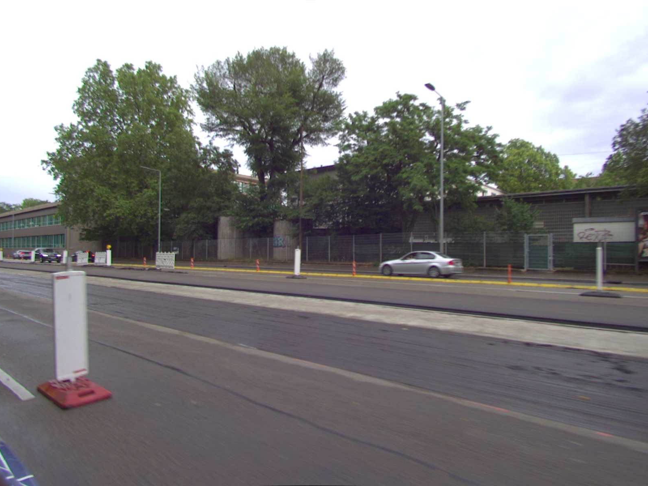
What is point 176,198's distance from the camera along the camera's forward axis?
4880 centimetres

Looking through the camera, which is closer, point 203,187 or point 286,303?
point 286,303

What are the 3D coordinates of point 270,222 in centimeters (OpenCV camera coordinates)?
(-518, -190, 3896)

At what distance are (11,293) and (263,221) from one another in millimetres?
24045

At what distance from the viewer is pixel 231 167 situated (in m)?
50.2

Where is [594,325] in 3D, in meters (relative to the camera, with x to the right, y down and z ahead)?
(4.75, 1.40, 7.25)

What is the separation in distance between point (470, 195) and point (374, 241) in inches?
415

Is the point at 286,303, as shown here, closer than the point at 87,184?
Yes

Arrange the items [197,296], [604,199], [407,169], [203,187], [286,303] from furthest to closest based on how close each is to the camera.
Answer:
[203,187] → [604,199] → [407,169] → [197,296] → [286,303]

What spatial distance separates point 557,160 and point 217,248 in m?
51.8

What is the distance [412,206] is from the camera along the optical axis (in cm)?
3029

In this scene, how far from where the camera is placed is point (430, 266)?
20.8 meters

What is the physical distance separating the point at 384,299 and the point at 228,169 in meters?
43.4

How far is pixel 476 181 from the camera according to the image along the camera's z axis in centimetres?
2994

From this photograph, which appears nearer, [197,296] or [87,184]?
[197,296]

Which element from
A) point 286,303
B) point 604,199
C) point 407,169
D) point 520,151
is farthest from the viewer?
point 520,151

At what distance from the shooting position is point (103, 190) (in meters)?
51.7

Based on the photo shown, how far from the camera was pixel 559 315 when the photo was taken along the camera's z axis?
26.3 feet

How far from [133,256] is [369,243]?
36978 mm

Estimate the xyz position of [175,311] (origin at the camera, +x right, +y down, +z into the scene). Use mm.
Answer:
(-3826, 1708, 10297)

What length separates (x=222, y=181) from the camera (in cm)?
5649

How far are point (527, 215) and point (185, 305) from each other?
70.8 ft

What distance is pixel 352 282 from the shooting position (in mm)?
16856
